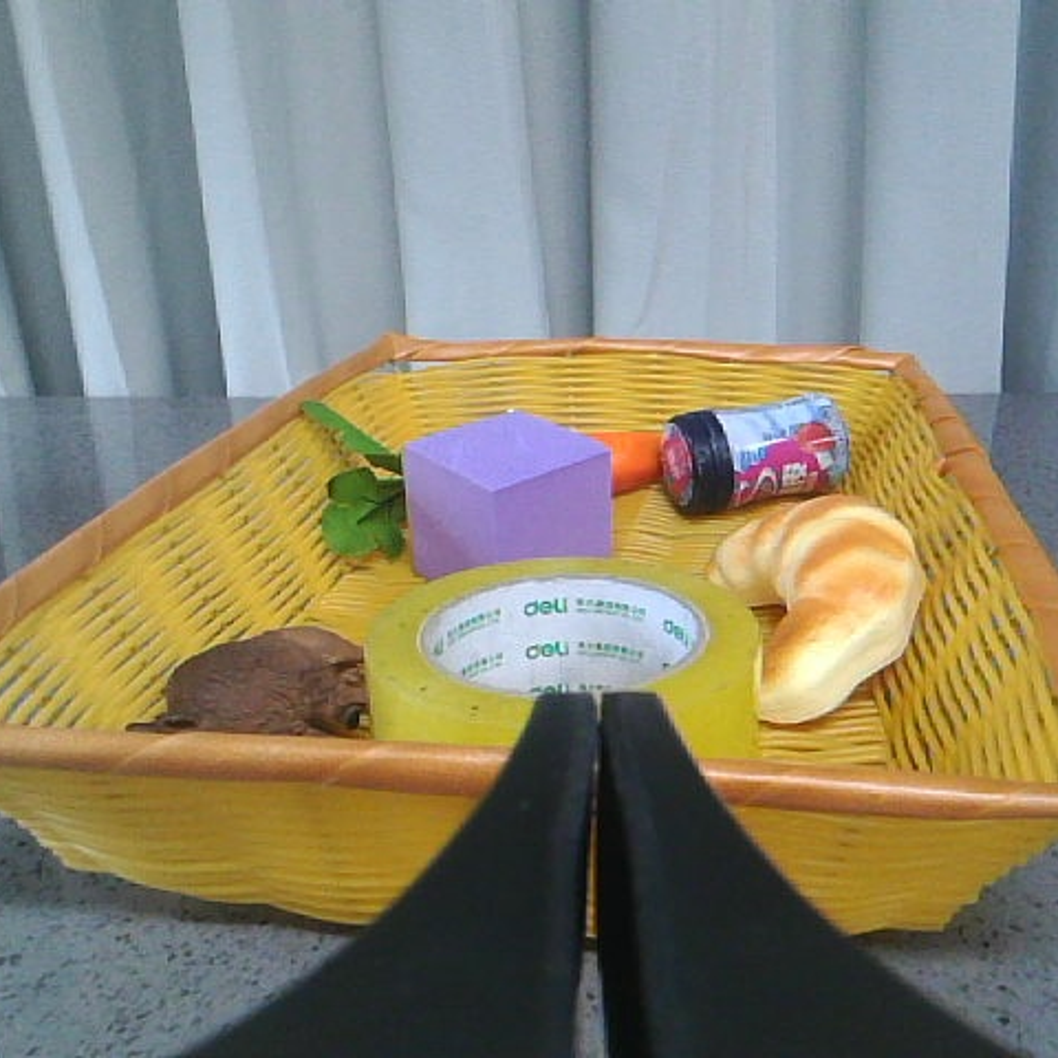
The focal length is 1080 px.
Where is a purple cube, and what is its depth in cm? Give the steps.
Location: (508, 494)
Edges: (407, 502), (609, 478)
Size in pixels = √((609 - 407)² + (502 - 478)²) = 203 px
Real size ≈ 8.1 cm
Distance = focal length × real size / size in pixels = 1080 × 8.1 / 203 = 43.1 cm
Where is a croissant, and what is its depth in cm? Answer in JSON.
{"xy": [825, 596], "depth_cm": 34.1}
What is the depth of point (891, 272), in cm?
69.8
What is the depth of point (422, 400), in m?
0.56
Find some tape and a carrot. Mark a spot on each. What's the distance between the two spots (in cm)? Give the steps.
Tape: at (563, 655), depth ≈ 34.5 cm
Carrot: at (635, 457), depth ≈ 52.3 cm
Offset in the image plane ≈ 7.7 cm
Depth offset = 52.3 - 34.5 = 17.8 cm
Distance = √(offset in the image plane² + depth offset²) = √(7.7² + 17.8²) = 19.4 cm
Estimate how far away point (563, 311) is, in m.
0.74
